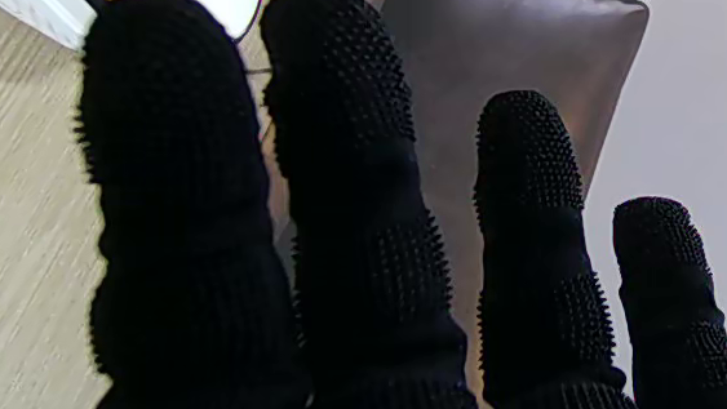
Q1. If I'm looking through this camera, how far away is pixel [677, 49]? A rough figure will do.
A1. 50 cm

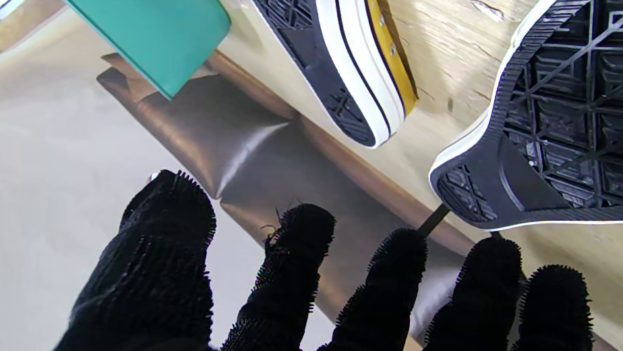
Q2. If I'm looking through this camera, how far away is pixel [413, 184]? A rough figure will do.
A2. 50 cm

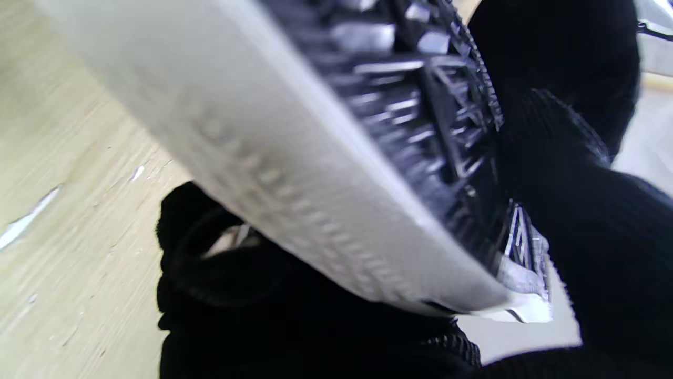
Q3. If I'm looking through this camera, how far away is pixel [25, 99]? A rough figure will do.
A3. 12 cm

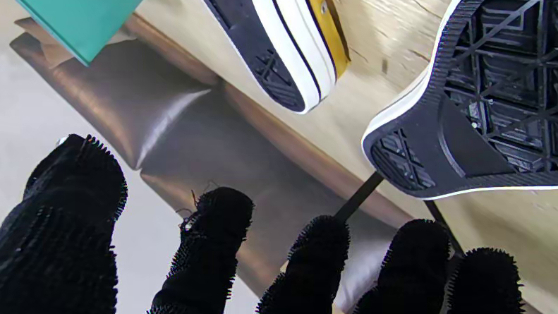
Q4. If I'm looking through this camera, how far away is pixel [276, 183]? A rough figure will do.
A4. 58 cm

